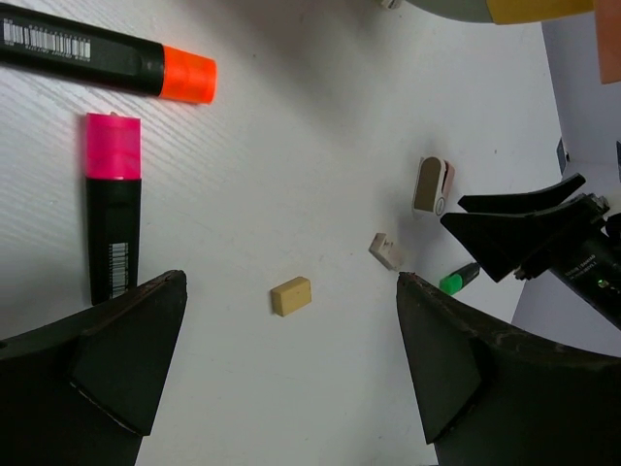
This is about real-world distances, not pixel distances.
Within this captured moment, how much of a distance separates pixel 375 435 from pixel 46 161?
476 millimetres

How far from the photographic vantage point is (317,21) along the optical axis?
0.931 feet

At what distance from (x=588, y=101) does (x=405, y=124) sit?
1.859 feet

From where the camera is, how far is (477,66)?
0.471m

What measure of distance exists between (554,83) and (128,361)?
867mm

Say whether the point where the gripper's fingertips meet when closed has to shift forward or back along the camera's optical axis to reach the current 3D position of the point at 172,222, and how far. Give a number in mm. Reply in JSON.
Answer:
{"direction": "forward", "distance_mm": 89}

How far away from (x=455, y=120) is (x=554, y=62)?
37.5 centimetres

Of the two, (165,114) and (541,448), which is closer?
(541,448)

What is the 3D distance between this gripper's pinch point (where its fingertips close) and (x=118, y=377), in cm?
7.0

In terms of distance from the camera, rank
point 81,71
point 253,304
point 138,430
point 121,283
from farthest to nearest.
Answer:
point 253,304, point 121,283, point 81,71, point 138,430

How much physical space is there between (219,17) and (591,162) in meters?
0.971

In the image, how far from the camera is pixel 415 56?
14.86 inches

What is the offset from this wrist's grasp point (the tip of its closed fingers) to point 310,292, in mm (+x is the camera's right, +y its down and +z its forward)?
(12, 31, 177)

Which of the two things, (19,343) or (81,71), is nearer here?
(19,343)

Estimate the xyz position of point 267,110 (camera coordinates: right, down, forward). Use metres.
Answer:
(-0.025, -0.090, 0.270)

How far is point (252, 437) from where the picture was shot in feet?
1.084

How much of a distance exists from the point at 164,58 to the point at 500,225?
1.003ft

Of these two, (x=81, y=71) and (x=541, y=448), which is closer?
(x=541, y=448)

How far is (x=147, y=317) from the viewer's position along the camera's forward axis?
115mm

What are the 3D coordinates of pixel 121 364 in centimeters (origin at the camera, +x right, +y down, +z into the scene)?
(-4.7, 3.3, 9.9)

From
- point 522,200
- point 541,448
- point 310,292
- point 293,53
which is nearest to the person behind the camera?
point 541,448

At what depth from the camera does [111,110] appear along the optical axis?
201 mm

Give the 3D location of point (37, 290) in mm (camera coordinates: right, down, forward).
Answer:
(-138, 28, 195)

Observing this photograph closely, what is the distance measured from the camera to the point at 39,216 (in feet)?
0.620

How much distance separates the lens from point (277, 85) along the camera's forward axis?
27.2cm

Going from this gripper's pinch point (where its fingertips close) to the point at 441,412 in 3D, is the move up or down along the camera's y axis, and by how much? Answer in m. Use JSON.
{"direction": "down", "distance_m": 0.030}

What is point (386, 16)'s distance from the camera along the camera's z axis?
0.336 meters
